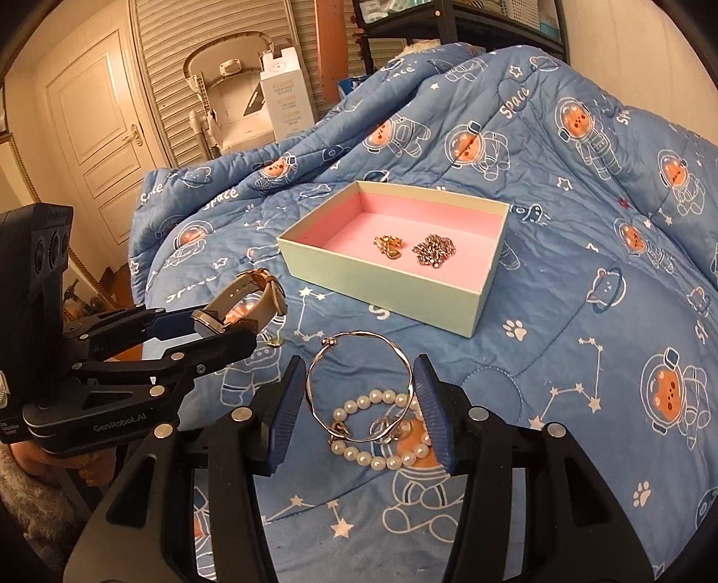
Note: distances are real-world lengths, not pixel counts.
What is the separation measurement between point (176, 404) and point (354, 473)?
11.4 centimetres

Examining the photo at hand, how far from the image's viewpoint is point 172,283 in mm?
315

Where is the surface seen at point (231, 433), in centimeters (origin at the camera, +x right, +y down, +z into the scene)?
(-3.7, 4.2, 6.6)

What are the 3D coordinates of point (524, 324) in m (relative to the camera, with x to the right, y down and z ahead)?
(0.141, 0.030, 0.203)

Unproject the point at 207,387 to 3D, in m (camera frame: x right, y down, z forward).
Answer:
(-0.128, 0.083, 0.198)

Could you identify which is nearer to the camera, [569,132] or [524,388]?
[524,388]

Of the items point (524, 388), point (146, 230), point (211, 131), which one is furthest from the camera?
point (211, 131)

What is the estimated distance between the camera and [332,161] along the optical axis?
1.548ft

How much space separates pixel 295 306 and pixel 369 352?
90mm

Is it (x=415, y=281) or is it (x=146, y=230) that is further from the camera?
(x=146, y=230)

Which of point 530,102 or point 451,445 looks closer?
point 451,445

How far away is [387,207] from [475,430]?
31.8 centimetres

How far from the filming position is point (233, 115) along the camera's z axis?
1166 mm

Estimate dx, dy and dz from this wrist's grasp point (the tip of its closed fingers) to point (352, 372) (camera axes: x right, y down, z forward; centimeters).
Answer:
(-0.5, 2.5, 7.0)

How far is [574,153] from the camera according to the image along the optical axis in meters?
0.284

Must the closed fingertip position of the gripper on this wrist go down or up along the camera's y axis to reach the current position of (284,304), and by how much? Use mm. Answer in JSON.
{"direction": "up", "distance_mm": 27}

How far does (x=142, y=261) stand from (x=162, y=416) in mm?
480

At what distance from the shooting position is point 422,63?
399mm

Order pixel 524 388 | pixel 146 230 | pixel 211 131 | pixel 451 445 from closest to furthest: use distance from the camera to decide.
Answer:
pixel 451 445 → pixel 524 388 → pixel 146 230 → pixel 211 131

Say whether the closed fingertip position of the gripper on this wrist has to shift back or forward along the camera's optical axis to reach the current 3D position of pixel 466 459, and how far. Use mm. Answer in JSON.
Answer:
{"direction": "back", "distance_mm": 68}

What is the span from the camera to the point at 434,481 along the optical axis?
0.438 feet

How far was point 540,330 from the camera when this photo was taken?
0.195 m

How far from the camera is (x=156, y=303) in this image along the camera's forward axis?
0.295 m

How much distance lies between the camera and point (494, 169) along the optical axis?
351 mm

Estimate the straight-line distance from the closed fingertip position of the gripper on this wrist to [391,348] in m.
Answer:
0.084

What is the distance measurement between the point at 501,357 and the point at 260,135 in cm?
136.8

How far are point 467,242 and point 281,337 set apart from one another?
0.221 m
